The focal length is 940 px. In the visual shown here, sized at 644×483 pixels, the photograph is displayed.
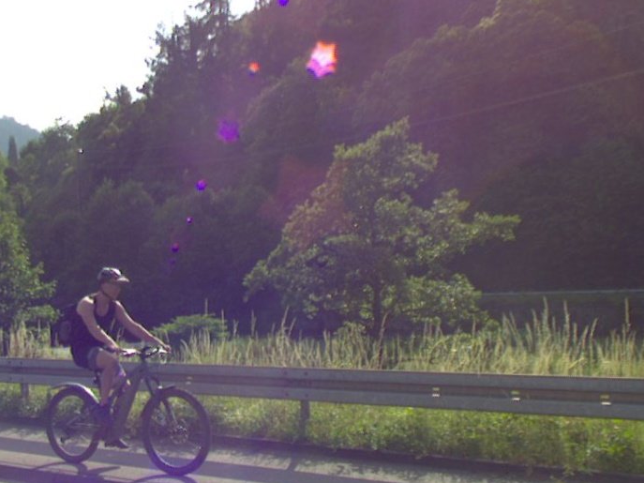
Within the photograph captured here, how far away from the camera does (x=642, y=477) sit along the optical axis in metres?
7.24

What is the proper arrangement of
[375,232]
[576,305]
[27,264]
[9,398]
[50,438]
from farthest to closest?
[576,305] → [27,264] → [375,232] → [9,398] → [50,438]

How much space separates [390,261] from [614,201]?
6274 cm

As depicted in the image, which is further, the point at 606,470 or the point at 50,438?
the point at 50,438

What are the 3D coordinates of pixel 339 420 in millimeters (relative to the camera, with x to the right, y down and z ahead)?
(145, 1648, 8942)

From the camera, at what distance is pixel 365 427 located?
28.7ft

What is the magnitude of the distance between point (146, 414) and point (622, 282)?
81.3m

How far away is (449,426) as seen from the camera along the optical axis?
8360 millimetres

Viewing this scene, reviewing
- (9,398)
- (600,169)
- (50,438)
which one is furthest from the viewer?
(600,169)

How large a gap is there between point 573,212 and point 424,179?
196 ft

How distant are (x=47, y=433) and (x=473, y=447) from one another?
3.92 meters

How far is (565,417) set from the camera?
8010 millimetres

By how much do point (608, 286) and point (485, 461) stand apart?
81.2 metres

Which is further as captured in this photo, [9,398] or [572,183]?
[572,183]

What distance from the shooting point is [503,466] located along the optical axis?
25.2 ft

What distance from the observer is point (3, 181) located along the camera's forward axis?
1635 inches

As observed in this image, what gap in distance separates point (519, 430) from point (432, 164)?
21510 mm

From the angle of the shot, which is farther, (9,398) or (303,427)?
(9,398)

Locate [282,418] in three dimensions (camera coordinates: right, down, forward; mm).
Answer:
(-404, 1695, 9207)

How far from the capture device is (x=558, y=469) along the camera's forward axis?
755 centimetres

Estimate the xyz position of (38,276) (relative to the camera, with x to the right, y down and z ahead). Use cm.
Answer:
(-1149, 131, 3673)

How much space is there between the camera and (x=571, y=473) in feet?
24.5

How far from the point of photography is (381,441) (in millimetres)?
8436
